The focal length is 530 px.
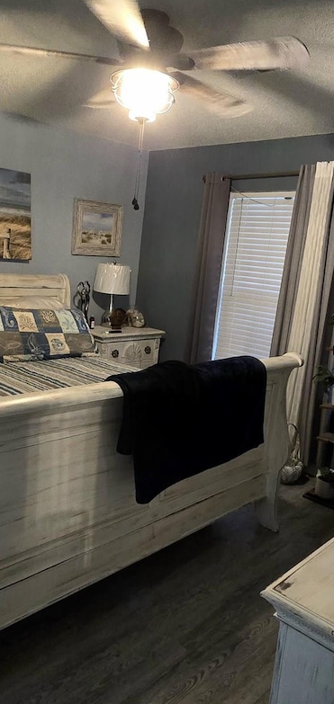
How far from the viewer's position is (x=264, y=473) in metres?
2.96

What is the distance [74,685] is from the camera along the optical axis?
6.16 ft

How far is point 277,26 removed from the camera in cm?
214

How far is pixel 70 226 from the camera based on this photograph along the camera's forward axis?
14.2ft

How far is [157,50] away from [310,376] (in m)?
2.39

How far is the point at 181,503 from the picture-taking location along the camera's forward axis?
95.9 inches

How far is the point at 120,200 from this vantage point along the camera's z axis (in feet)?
15.5

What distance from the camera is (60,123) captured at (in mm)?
3978

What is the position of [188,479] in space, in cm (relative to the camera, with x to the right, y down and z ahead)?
(9, 57, 244)

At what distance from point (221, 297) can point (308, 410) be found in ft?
3.98

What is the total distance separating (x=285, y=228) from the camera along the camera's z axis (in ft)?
13.0

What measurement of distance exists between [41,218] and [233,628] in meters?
3.14

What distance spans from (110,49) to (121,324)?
2463mm

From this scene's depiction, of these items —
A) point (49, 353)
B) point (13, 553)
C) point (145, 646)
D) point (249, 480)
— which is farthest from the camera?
point (49, 353)

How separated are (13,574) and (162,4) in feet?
7.11

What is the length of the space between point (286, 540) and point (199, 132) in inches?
114

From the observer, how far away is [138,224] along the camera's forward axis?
16.2 ft

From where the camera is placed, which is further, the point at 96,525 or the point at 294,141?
the point at 294,141

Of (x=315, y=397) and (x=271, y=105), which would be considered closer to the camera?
(x=271, y=105)

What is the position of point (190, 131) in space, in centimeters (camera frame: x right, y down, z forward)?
(18, -170, 394)

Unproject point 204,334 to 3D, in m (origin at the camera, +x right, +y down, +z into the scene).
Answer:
(0.31, -0.16, 4.41)

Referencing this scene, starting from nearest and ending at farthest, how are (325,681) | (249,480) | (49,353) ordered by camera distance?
(325,681) → (249,480) → (49,353)

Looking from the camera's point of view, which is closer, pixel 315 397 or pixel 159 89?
pixel 159 89
